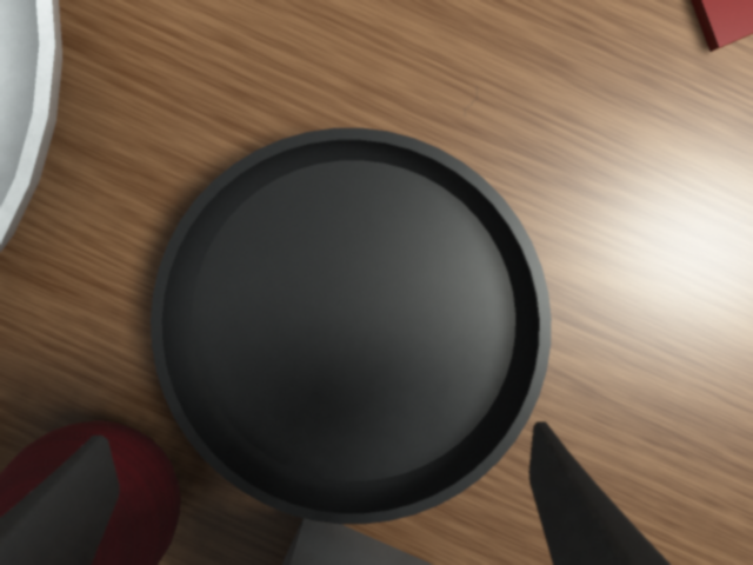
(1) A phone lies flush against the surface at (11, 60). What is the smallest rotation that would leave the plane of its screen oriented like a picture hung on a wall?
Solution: About 58 deg
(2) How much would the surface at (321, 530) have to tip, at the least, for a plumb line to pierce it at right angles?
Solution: About 90 deg
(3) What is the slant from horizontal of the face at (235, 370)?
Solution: About 0 deg
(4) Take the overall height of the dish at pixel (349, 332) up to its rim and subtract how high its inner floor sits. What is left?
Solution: About 0.011 meters
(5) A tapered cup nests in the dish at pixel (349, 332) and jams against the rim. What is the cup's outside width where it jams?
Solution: About 0.092 meters
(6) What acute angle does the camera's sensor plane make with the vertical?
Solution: About 85 deg
